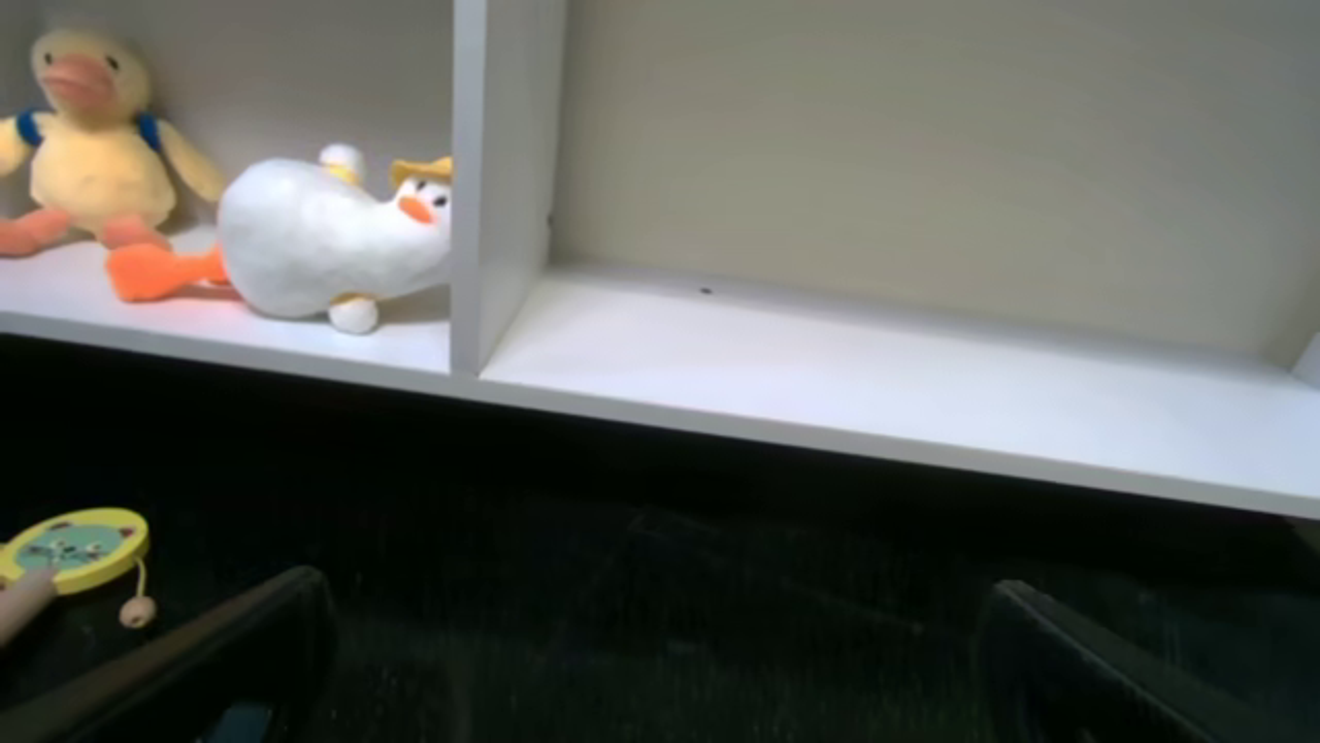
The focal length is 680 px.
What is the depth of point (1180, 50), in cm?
41.4
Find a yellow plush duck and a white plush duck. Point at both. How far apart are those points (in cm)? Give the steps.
Yellow plush duck: at (89, 135), depth ≈ 36.6 cm
White plush duck: at (320, 236), depth ≈ 31.1 cm
Difference in the image plane ≈ 16.8 cm
Depth difference = 36.6 - 31.1 = 5.5 cm
Distance = √(difference in the image plane² + depth difference²) = √(16.8² + 5.5²) = 17.7 cm
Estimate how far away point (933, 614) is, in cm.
33.9
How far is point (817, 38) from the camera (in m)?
0.418
